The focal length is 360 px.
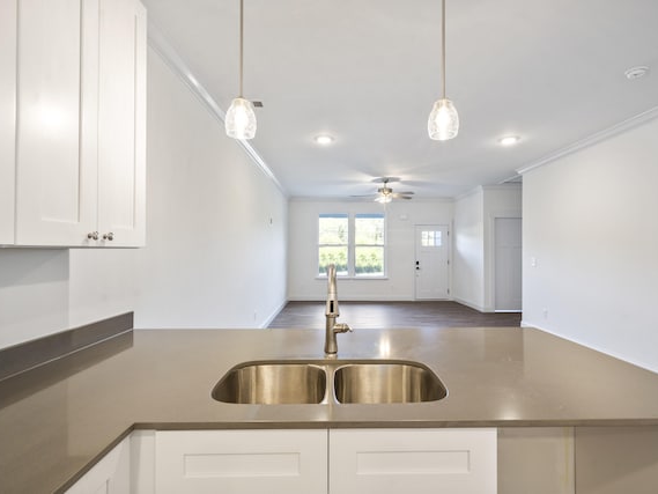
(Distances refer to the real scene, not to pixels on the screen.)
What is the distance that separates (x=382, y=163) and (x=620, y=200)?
293 centimetres

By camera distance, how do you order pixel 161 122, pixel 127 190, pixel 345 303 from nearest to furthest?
pixel 127 190
pixel 161 122
pixel 345 303

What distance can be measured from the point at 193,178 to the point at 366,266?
6.45 metres

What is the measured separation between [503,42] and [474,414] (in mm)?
2296

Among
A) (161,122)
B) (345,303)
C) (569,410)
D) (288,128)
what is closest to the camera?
(569,410)

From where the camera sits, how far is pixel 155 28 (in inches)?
83.2

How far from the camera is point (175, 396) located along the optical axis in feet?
3.36

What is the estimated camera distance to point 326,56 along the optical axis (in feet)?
7.88

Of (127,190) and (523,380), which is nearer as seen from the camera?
(523,380)

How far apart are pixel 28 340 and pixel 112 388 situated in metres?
0.44

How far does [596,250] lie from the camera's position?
4144 mm

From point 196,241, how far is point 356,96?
180cm

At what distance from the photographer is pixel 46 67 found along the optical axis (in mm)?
953

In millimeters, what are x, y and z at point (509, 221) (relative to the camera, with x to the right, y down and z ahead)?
(3694, -522, 7198)

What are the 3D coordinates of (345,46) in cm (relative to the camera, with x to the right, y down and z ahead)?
(11, -129, 229)

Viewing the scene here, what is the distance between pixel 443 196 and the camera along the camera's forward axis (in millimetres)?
8457

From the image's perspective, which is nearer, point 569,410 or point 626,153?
point 569,410

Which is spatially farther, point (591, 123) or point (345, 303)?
point (345, 303)

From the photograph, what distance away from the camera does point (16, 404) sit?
3.20 ft

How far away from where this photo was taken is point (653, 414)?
87cm

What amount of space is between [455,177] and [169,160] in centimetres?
522

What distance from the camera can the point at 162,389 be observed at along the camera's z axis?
107 cm

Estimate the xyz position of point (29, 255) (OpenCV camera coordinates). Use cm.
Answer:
(-106, 3, 129)
